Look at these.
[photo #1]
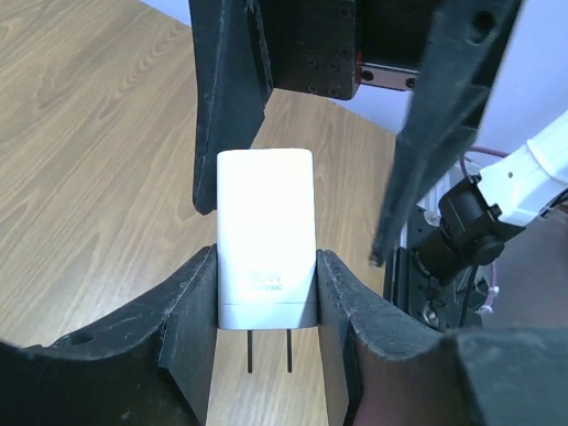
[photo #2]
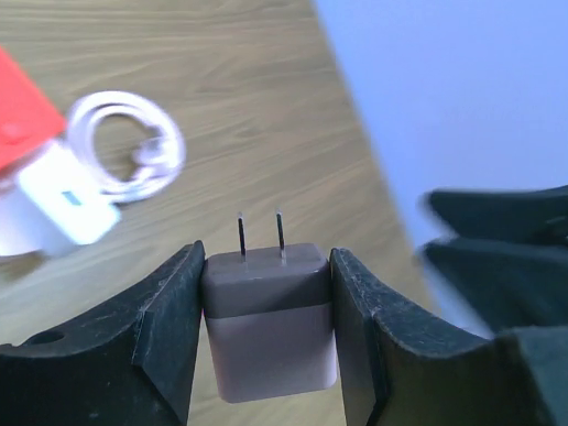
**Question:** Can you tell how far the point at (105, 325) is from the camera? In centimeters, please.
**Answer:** Approx. 8.3 cm

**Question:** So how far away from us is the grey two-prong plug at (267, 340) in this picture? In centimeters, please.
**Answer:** Approx. 13.4 cm

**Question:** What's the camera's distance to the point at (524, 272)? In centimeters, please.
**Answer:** Approx. 17.6 cm

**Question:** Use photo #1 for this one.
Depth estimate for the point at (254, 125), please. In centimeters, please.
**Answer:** Approx. 18.7 cm

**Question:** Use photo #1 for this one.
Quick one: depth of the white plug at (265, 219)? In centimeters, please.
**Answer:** Approx. 13.3 cm

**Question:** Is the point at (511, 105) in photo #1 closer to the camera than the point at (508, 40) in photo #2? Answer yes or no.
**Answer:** No

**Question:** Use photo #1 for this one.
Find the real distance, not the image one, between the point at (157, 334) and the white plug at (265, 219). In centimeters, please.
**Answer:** Approx. 6.0 cm

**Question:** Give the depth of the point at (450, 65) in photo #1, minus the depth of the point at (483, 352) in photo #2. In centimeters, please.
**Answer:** 8.4 cm

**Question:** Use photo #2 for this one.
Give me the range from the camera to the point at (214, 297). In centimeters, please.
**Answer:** Approx. 12.9 cm

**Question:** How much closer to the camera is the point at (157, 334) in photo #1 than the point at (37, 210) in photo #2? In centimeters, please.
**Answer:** 16.6 cm

